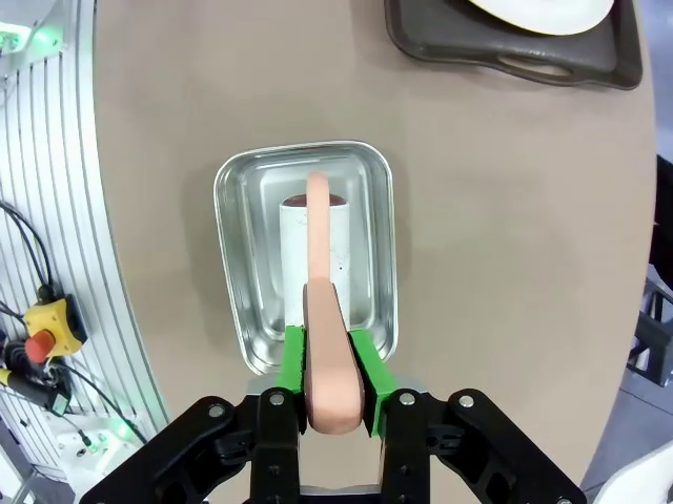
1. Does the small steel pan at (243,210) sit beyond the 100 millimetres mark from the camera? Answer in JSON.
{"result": true}
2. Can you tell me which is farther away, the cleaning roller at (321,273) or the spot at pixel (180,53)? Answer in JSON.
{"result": "spot at pixel (180,53)"}
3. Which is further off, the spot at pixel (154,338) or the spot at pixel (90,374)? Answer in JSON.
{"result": "spot at pixel (90,374)"}
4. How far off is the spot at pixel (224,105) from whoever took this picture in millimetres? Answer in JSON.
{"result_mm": 292}
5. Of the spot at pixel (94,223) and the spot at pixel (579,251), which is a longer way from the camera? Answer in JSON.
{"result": "spot at pixel (94,223)"}
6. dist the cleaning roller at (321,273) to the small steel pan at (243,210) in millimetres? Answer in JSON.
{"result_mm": 161}
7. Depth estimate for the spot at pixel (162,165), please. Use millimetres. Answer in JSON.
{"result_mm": 301}
